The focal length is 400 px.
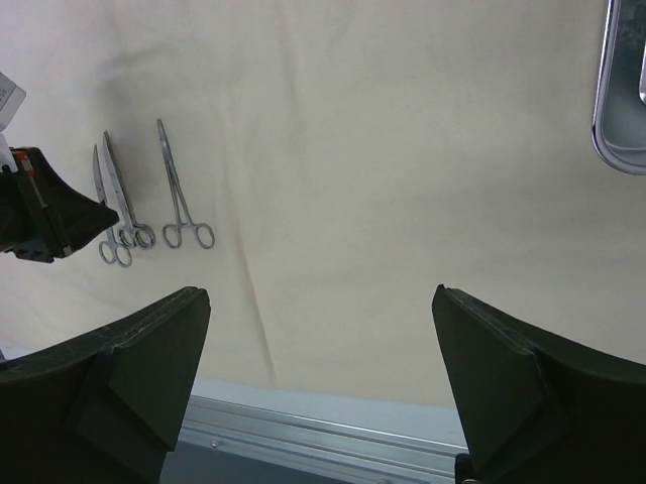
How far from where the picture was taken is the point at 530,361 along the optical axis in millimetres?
79

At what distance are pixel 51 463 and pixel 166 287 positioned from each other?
434 mm

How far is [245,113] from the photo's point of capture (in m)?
0.357

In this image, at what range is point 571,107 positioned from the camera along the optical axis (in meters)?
0.264

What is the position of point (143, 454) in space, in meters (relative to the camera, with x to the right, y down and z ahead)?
(-0.043, 0.052, 0.096)

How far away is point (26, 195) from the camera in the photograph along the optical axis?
323 millimetres

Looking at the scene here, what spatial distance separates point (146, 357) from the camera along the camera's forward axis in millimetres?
97

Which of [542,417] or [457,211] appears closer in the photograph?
[542,417]

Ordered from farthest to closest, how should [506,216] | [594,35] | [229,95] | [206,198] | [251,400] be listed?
1. [251,400]
2. [206,198]
3. [229,95]
4. [506,216]
5. [594,35]

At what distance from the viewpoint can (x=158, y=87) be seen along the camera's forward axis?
38.3cm

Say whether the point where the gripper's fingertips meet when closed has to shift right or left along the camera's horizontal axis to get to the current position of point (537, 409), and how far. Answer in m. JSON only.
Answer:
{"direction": "right", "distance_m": 0.045}

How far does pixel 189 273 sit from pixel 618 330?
1.340ft

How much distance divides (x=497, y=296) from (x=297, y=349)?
0.696 ft

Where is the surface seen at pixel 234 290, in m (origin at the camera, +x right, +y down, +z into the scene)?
(-0.094, 0.055, 0.435)

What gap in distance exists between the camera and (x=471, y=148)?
29.6cm

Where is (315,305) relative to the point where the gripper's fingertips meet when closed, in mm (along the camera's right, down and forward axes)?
(-3, 46, 251)

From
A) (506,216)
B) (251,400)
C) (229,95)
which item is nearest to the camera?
(506,216)

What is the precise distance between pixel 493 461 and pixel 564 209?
0.245 m

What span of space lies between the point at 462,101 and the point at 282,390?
0.361 m

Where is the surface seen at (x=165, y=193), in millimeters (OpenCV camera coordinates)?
(-168, -51, 426)

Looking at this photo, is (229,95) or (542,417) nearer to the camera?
(542,417)

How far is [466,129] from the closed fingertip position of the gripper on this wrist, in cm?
20.8

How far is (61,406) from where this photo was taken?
0.214 feet

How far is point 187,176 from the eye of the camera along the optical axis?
40.7 cm

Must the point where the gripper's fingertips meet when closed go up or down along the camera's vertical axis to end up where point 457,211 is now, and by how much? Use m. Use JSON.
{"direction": "up", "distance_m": 0.042}

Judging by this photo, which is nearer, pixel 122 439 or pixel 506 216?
pixel 122 439

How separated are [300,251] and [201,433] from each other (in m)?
0.346
